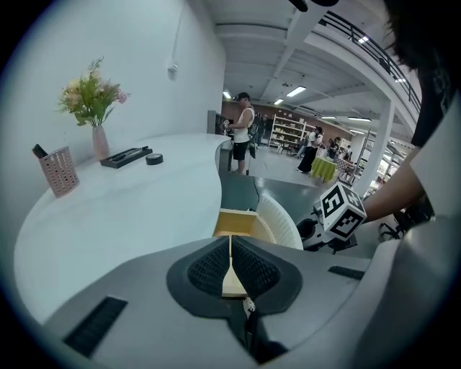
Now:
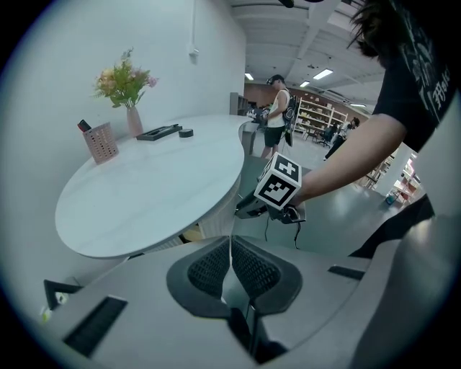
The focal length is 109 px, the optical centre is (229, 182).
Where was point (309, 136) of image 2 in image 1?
[283, 150]
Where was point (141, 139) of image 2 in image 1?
[105, 165]
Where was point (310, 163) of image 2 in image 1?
[287, 176]
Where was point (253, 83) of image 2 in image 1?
[230, 102]
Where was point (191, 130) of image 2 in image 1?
[160, 156]
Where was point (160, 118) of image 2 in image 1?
[132, 137]
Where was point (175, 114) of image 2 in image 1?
[149, 133]
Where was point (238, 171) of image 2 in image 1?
[216, 222]
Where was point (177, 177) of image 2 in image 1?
[136, 236]
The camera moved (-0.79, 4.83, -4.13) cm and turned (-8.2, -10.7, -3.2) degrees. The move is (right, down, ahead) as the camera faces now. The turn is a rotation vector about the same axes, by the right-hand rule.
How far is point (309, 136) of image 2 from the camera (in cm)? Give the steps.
Same point in image 1: (283, 150)
Lens distortion: too large to triangulate
Depth by eye ≈ 425.7 cm
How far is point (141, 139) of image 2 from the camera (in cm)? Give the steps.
Same point in image 1: (105, 165)
Lens distortion: too large to triangulate
Depth by eye ≈ 32.8 cm
